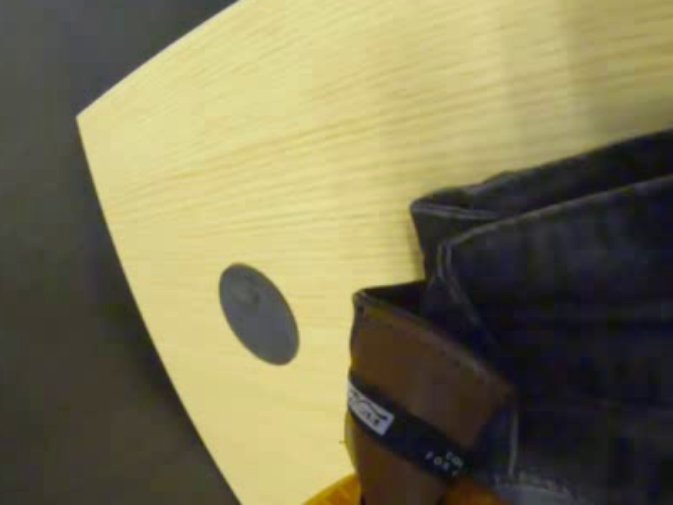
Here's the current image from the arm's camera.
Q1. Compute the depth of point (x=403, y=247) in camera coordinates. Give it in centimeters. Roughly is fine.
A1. Roughly 19 cm.

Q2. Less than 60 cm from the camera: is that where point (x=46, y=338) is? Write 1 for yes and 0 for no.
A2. 1

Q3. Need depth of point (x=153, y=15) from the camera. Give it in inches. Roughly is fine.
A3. Depth: 14 in.

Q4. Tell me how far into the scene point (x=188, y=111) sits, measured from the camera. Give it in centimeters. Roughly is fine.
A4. Its depth is about 24 cm.

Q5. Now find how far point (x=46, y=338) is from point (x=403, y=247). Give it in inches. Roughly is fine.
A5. The distance is about 10 in.

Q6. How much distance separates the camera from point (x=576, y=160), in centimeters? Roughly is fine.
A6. Looks like 13 cm.

